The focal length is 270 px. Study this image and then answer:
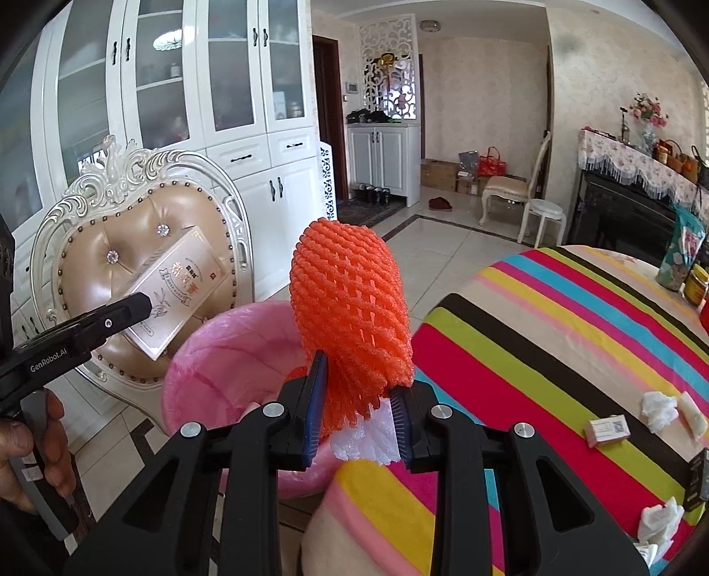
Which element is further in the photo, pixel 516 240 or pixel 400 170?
pixel 400 170

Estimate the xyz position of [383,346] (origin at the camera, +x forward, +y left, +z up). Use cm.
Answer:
(9.9, -1.0, -2.0)

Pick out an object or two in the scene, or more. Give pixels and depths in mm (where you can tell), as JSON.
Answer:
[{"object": "tabletop", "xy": [576, 328], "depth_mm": 333}, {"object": "orange foam net", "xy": [350, 319]}]

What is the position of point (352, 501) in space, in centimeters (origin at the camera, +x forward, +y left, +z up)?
(19.1, 0.3, -18.4)

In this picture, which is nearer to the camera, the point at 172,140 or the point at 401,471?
the point at 401,471

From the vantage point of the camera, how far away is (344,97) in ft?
8.612

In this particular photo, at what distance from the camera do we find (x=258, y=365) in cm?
40.8

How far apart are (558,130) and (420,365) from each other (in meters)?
2.622

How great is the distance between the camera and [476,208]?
2988 millimetres

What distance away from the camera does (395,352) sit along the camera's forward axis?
0.099 m

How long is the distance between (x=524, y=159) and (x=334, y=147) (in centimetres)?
256.5

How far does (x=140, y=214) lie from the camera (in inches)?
15.76

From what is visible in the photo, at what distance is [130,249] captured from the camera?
38.0 centimetres

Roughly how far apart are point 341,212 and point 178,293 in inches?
114.59

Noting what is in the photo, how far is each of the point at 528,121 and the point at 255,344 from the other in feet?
13.222

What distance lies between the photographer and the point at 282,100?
1.258 meters

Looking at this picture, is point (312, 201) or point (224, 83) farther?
point (312, 201)

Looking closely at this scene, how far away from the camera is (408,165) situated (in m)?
2.776
